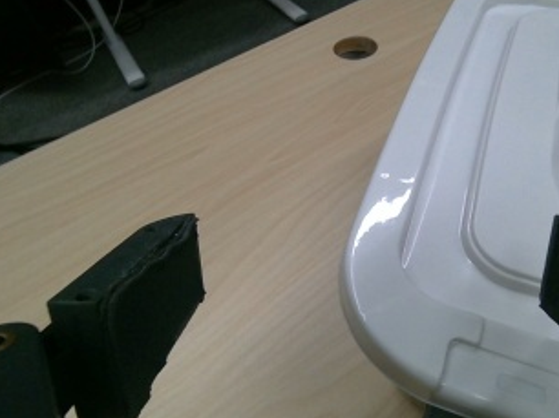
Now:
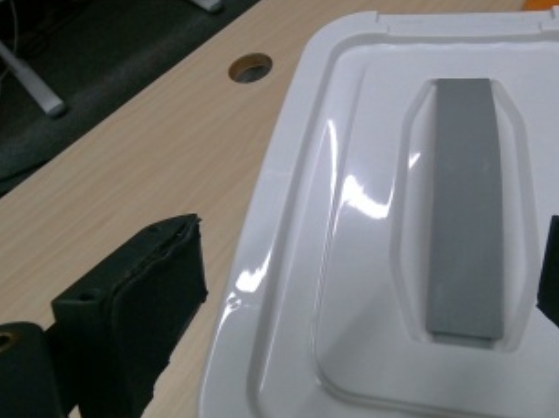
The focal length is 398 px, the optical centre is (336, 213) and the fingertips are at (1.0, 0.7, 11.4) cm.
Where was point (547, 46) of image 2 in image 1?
out of view
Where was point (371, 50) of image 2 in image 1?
[522, 9]
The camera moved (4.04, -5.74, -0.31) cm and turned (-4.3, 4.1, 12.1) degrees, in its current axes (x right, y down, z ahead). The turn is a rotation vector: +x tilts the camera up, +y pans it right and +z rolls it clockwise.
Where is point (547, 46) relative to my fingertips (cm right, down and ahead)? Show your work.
Match in image 1: out of view, so can't triangulate
Depth ≈ 20.4 cm
Right of the camera ≈ 10.9 cm
Down from the camera ≈ -8.7 cm
Offset = (right, down, depth) − fingertips = (10.9, -8.7, 20.4) − (1.0, 0.7, 11.4) = (9.9, -9.4, 9.0) cm
Is that point where the fingertips would close? no
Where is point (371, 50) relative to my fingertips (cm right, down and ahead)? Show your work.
Match in image 1: (522, 9)
Lens distortion: small
Corrected for the turn = (522, 9) rotated by (4.3, -4.1, -12.1) degrees = (446, -57)
Parallax in y = -57 − 50 = -107 px
Pixels from centre = -57 − 213 = -270 px
Depth = (focal length × move down − pixels from centre × move ahead) ÷ parallax = (398 × (-5.74) − (-270) × (-0.31)) ÷ (-107) = (-2284.52 − 83.7) ÷ (-107) = -2368.22 ÷ (-107) = 22.1 cm
Right of the camera ≈ 2.0 cm
Down from the camera ≈ -9.2 cm
Offset = (right, down, depth) − fingertips = (2.0, -9.2, 22.1) − (1.0, 0.7, 11.4) = (1.0, -9.9, 10.7) cm
Is that point where the fingertips would close? no
